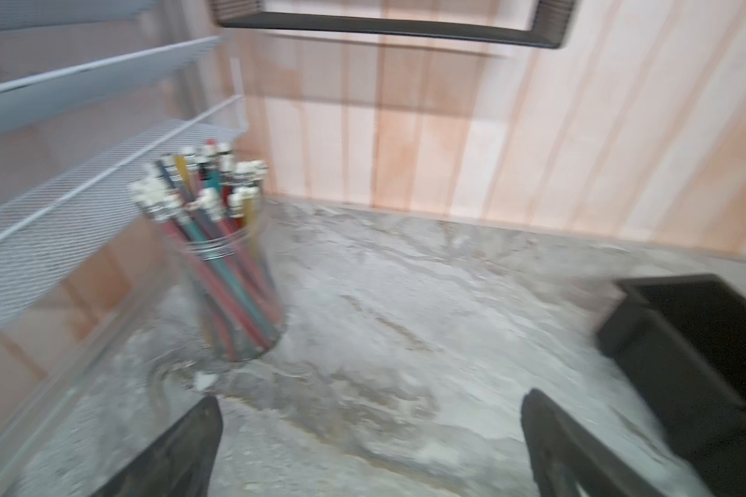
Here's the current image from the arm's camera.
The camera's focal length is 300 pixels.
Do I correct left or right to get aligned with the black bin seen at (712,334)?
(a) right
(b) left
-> a
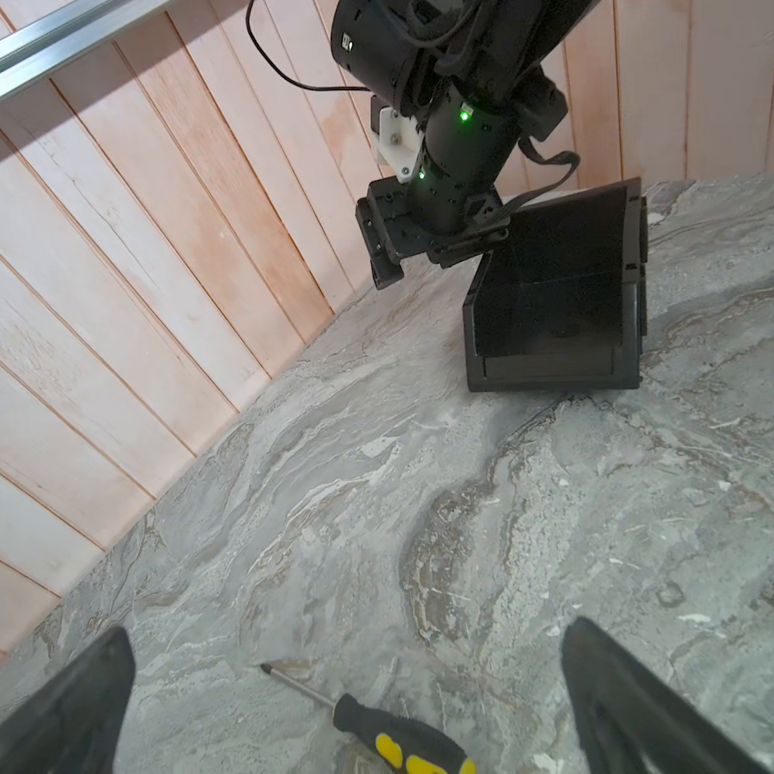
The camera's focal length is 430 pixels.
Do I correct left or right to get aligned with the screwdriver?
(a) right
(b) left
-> a
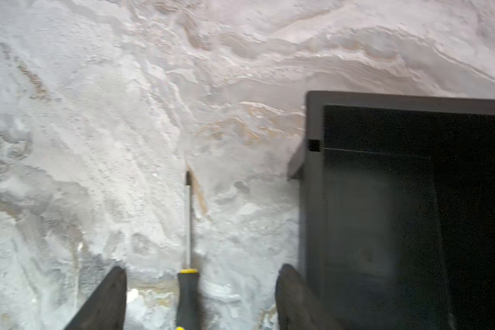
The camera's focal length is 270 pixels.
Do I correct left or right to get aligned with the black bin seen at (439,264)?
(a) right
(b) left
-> a
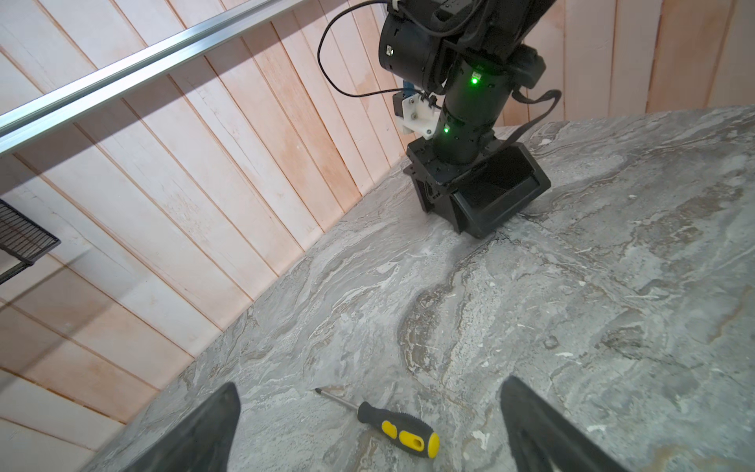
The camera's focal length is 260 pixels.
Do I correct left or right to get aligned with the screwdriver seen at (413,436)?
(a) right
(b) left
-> a
